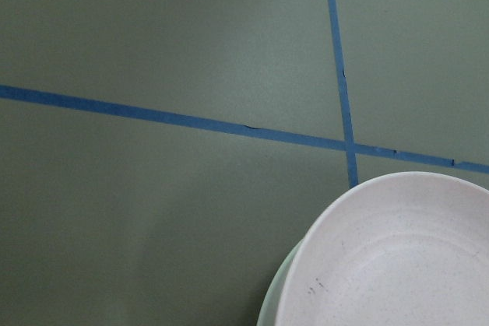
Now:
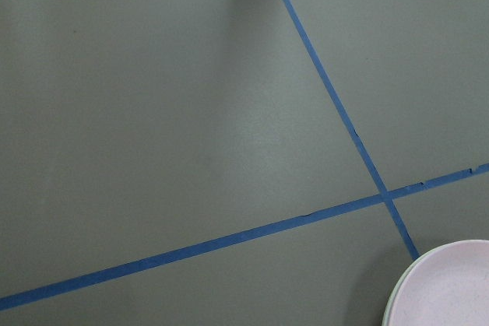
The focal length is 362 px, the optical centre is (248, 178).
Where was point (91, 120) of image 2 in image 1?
out of view
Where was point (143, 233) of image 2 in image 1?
[47, 63]
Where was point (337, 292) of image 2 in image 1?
[252, 220]
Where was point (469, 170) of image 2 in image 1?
[452, 161]
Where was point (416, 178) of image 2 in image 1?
[391, 145]
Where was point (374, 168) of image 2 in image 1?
[348, 115]
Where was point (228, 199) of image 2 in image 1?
[167, 73]
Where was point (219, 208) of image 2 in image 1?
[151, 78]
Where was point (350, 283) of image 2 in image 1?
[271, 216]
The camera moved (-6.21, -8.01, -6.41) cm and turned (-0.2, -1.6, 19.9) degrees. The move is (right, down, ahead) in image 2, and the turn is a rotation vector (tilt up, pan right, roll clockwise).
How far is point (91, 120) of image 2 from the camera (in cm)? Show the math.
In image 1: out of view, so can't triangulate
Estimated depth ~ 36.5 cm
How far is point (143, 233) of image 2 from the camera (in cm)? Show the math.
In image 1: (47, 63)
Lens distortion: small
With the camera's turn undone = (47, 63) rotated by (0.2, 1.6, -19.9) degrees = (33, 136)
Disparity in x = 33 - 143 = -110 px
Pixels from centre = 33 - 248 = -215 px
Depth = (focal length * move right - pixels from centre * move ahead) / disparity = (362 * (-6.21) - (-215) * (-6.41)) / (-110) = (-2248.02 - 1378.15) / (-110) = -3626.17 / (-110) = 33.0 cm
